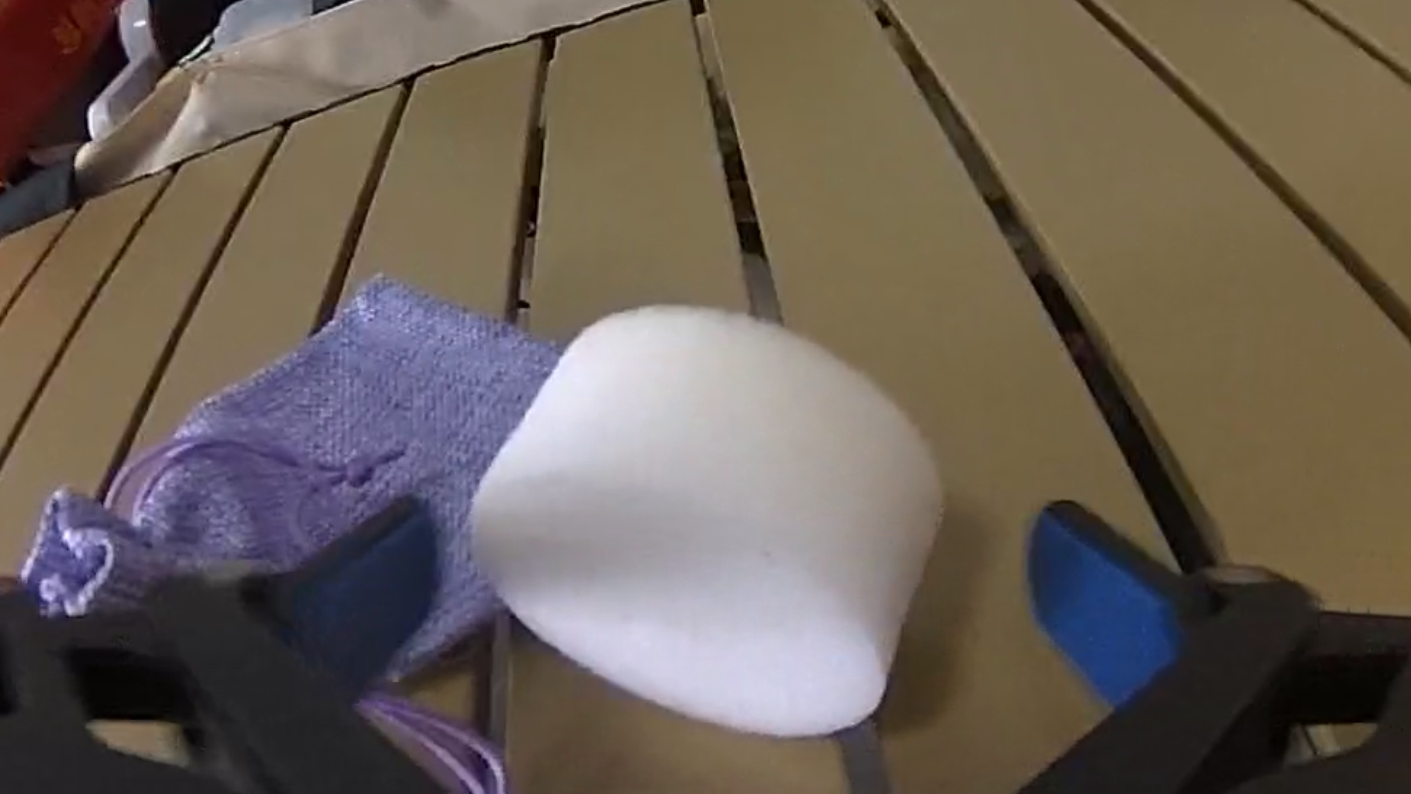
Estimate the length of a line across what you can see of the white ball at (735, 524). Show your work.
Real span ≈ 5.0 cm
Opposite edges: (523, 418), (905, 609)
Apparent span = √((905 - 523)² + (609 - 418)²) = 427 px
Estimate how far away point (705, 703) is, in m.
0.141
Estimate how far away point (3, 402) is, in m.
0.305
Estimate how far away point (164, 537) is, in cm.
16.8
